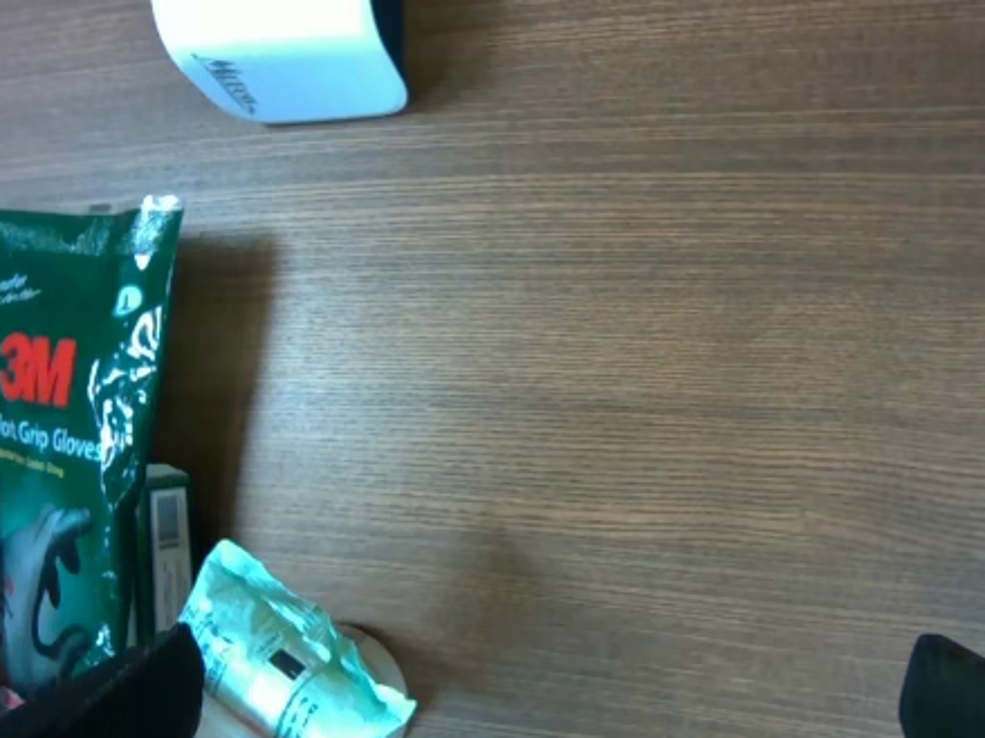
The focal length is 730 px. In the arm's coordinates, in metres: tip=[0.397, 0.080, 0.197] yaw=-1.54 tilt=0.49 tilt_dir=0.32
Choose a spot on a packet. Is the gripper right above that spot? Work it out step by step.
Packet: at (72, 270)
Where the gripper would land: (630, 509)
Offset right in the picture ≈ -0.247 m
Offset up in the picture ≈ 0.103 m
Picture right, in the arm's axes = (cos(yaw), sin(yaw)) = (cos(-1.54), sin(-1.54)) = (0.031, -1.000)
Picture up, in the arm's axes = (-sin(yaw), cos(yaw)) = (1.000, 0.031)
Move = offset right * picture right + offset up * picture up = -0.247 * (0.031, -1.000) + 0.103 * (1.000, 0.031) = (0.095, 0.250) m
Goal = tip + move = (0.397, 0.080) + (0.095, 0.250) = (0.492, 0.330) m
Distance to move = sqrt(0.095^2 + 0.250^2) = 0.267 m
Lined up (within 0.02 m)? 0.267 >= 0.02, so no
